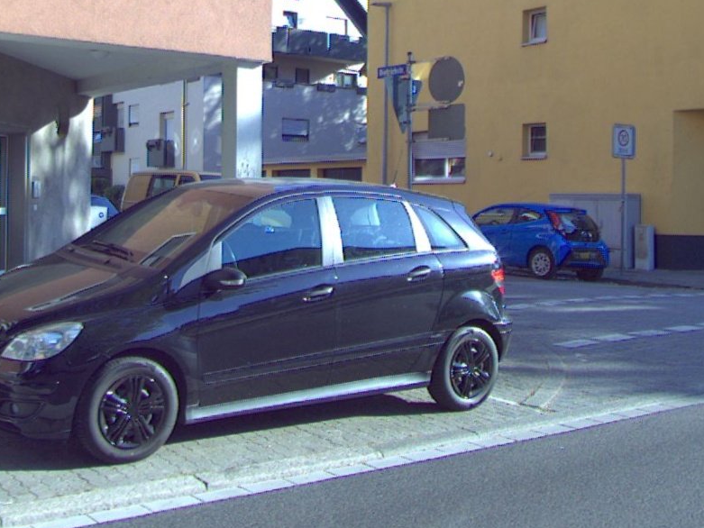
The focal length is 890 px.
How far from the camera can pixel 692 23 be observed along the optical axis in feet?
66.9

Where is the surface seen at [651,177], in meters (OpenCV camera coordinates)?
(6.46, -1.92, 21.36)

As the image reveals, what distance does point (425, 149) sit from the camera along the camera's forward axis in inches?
1053

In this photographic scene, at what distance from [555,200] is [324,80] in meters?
28.0

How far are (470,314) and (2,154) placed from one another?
7682mm

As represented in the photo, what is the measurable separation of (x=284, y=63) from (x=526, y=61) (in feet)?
77.6

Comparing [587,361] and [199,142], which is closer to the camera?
[587,361]

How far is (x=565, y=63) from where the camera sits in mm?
22729

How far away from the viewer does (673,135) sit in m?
21.1

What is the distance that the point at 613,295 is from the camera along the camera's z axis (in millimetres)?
14395

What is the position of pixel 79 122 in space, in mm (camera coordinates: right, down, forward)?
(-4484, -2234, 14061)

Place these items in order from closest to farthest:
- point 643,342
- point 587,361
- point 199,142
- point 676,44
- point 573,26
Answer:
1. point 587,361
2. point 643,342
3. point 676,44
4. point 573,26
5. point 199,142

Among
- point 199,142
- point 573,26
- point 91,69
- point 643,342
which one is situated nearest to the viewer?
point 643,342

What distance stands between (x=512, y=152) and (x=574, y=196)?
247 cm

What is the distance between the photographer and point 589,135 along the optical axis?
2239cm

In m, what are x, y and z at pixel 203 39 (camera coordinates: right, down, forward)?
(-1.71, -2.50, 10.01)

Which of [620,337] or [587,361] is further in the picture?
[620,337]

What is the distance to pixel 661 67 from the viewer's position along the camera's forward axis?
2100 centimetres

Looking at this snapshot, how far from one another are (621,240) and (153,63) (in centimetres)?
1322

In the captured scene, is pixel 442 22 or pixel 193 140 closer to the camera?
pixel 442 22

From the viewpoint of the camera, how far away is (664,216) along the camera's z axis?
69.6ft

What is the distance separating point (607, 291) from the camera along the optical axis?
14807 mm

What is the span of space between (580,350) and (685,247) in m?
12.5
